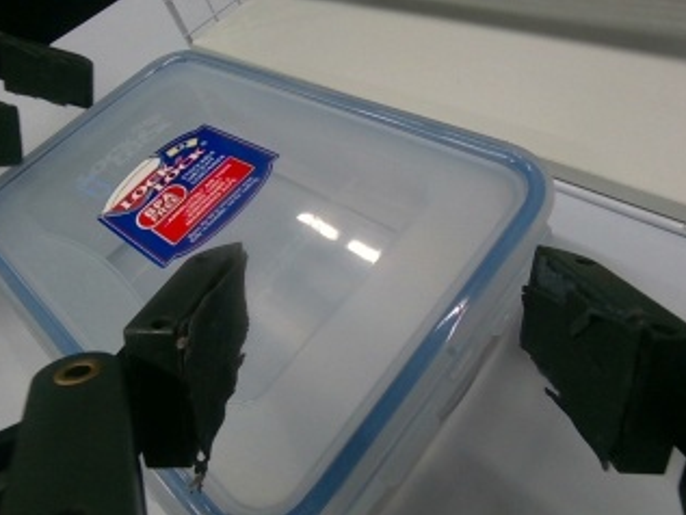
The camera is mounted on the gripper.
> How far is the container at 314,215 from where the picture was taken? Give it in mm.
134 millimeters
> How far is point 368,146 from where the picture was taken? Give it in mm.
146 millimeters
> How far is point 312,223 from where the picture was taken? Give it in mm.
132 millimeters
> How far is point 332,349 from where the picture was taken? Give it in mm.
110 millimeters
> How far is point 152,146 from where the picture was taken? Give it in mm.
175 millimeters
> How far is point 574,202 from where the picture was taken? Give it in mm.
200 millimeters
